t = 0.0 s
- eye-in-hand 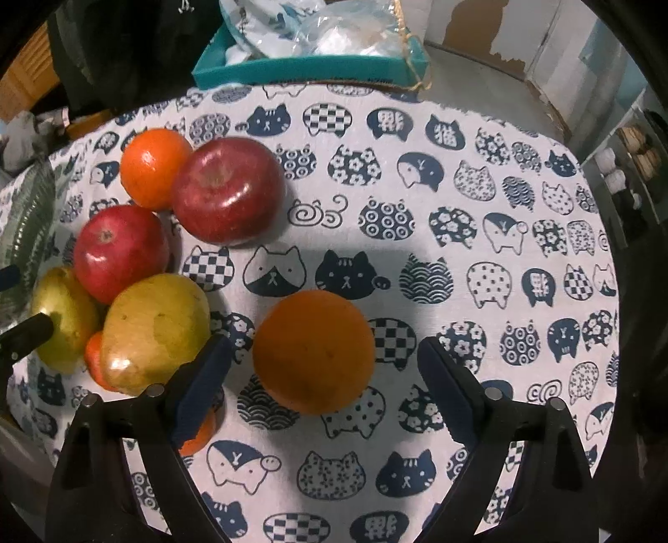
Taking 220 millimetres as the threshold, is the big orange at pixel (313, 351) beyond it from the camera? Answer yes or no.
no
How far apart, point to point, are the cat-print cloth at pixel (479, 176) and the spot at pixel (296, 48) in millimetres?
342
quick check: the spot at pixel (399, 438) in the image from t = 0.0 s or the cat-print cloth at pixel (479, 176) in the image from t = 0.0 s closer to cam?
spot at pixel (399, 438) in the image from t = 0.0 s
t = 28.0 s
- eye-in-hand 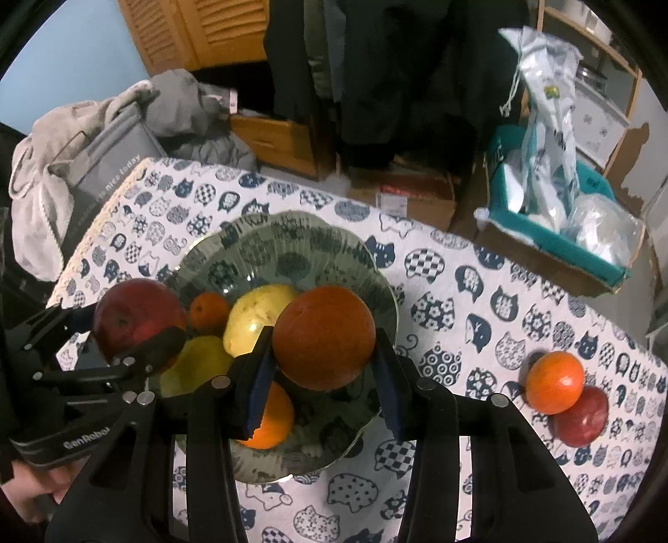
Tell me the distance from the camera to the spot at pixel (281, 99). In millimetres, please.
462
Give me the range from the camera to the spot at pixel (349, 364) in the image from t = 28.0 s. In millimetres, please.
94
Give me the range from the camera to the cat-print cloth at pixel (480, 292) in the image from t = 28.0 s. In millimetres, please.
221
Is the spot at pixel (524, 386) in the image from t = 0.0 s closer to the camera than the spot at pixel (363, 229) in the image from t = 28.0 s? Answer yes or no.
yes
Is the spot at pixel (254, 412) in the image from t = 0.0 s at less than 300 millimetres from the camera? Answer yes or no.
yes
